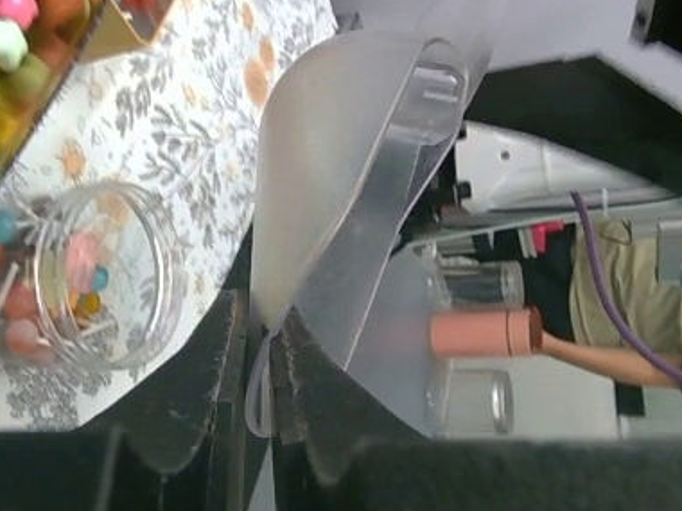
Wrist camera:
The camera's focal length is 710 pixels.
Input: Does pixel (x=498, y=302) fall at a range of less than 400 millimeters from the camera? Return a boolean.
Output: false
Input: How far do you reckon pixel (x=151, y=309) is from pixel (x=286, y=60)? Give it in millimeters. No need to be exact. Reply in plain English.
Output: Pixel (x=151, y=309) and pixel (x=286, y=60) sit about 308 millimeters from each other.
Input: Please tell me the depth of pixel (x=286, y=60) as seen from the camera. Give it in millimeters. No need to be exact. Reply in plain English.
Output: The distance between the lens and pixel (x=286, y=60) is 631 millimeters.
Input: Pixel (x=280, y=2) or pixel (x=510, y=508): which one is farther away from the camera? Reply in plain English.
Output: Given pixel (x=280, y=2) and pixel (x=510, y=508), the farther one from the lens is pixel (x=280, y=2).
